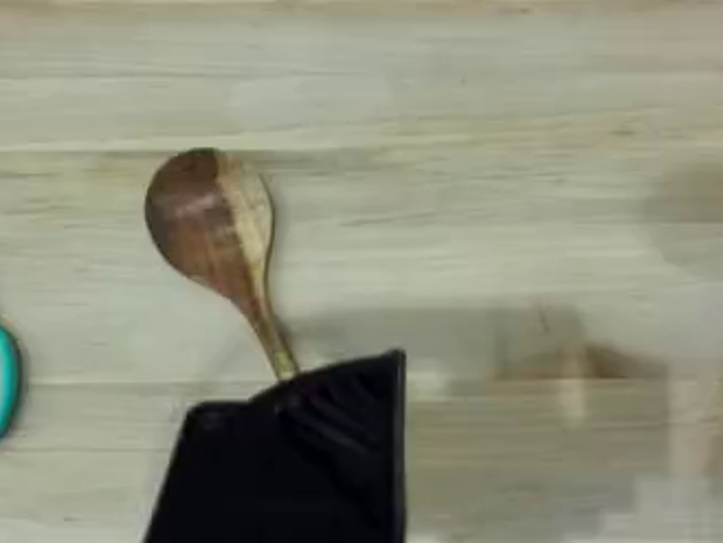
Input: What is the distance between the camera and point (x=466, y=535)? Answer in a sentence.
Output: The distance between the lens and point (x=466, y=535) is 0.443 m.
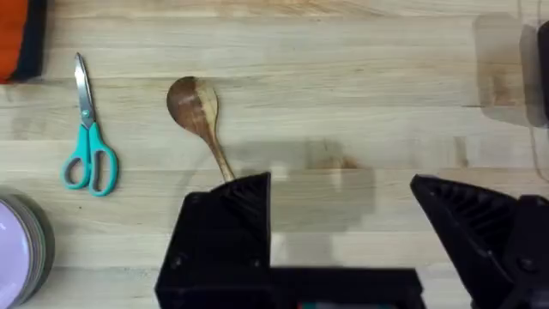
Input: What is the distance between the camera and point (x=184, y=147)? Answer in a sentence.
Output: The distance between the lens and point (x=184, y=147) is 0.457 m.
